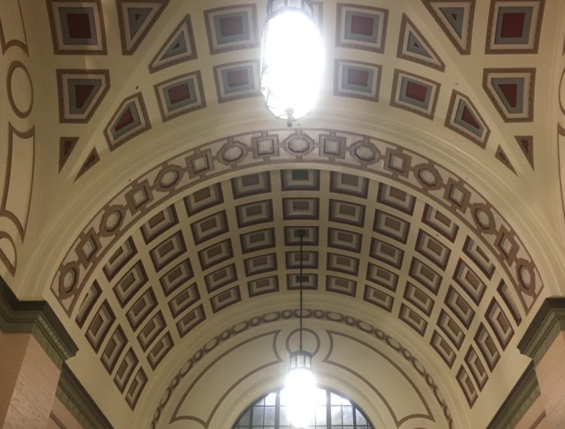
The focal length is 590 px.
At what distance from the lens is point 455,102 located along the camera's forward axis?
7.68 metres

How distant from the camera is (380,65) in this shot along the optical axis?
7.75m

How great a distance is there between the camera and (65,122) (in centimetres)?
756

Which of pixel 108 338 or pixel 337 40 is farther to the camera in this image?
pixel 108 338

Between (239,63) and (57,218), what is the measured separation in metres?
3.11

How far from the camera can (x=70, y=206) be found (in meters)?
7.65

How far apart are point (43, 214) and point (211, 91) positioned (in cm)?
274

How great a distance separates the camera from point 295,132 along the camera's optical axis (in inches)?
342

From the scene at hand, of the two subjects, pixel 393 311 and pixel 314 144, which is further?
pixel 393 311

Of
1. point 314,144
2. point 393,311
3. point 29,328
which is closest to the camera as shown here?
point 29,328

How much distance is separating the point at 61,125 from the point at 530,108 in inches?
235

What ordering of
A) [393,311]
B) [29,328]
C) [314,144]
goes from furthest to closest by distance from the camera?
[393,311]
[314,144]
[29,328]

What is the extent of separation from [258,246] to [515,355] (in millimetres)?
4988

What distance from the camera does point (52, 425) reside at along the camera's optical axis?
7915 mm

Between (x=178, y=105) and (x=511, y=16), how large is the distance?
14.4 ft

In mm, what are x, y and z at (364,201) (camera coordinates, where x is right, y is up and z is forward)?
(1392, 222, 9978)

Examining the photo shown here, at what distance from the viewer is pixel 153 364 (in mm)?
11661

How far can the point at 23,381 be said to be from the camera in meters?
6.56

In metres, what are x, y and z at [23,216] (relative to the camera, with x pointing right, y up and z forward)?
(-3.16, -0.02, 7.25)

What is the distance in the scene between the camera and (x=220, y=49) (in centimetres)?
765

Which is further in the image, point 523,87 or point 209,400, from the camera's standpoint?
point 209,400

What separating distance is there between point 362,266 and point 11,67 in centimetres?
713

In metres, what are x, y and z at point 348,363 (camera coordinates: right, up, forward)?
(1.44, -3.24, 12.69)
